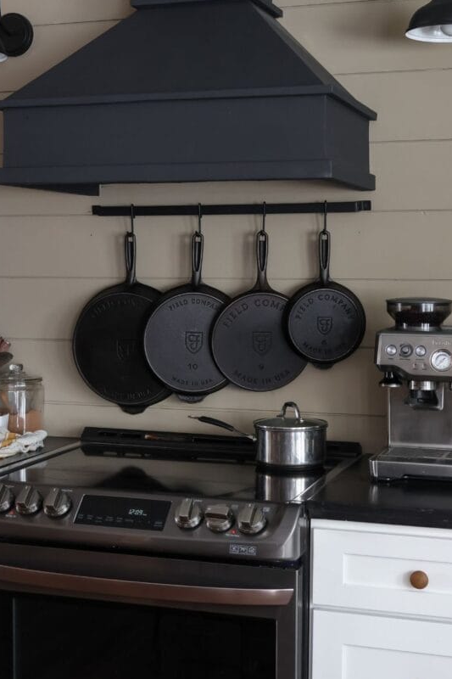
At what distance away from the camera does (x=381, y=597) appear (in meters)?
2.28

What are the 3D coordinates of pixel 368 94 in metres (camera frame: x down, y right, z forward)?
(-0.66, 0.38, 2.83)

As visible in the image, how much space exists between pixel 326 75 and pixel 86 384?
1149 millimetres

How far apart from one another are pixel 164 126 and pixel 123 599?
1.10 m

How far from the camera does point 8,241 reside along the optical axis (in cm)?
319

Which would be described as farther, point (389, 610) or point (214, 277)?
point (214, 277)

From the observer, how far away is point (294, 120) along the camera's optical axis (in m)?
2.43

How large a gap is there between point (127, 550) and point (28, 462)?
0.52 meters

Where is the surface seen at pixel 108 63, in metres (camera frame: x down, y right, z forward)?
(-0.69, -0.30, 2.63)

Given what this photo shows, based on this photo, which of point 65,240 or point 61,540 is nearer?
point 61,540

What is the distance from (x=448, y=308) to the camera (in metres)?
2.57

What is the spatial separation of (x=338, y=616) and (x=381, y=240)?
1.04m

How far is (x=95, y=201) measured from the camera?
3.11m

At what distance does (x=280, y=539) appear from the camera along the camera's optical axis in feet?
7.33

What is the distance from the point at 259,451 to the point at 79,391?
28.7 inches

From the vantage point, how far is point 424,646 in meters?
2.26

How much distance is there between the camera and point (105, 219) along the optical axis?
3.09 meters

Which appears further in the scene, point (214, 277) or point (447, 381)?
point (214, 277)

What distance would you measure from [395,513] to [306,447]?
1.35 feet

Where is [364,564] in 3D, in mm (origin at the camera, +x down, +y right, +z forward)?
(485, 298, 2294)

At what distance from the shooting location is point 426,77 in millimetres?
2784
